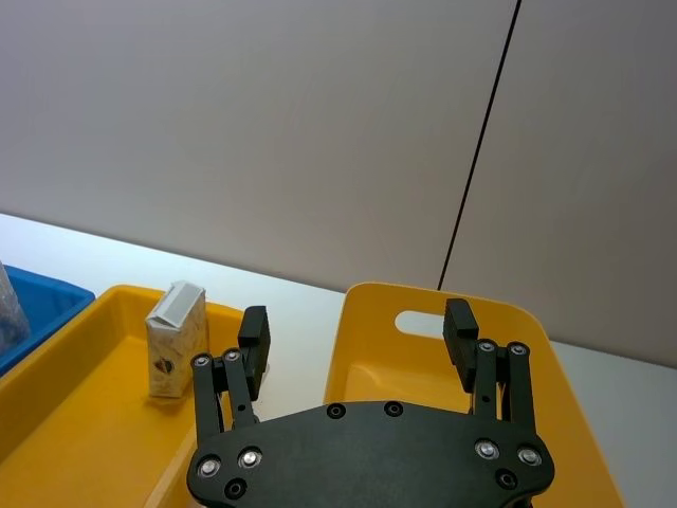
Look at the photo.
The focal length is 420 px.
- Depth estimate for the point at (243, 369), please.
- 14.9 cm
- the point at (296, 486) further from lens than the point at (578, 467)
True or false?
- false
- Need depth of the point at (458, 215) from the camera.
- 53.2 cm
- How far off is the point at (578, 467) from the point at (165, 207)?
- 59.9 cm
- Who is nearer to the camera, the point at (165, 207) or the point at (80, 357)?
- the point at (80, 357)
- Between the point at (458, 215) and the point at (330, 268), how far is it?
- 20.2 cm
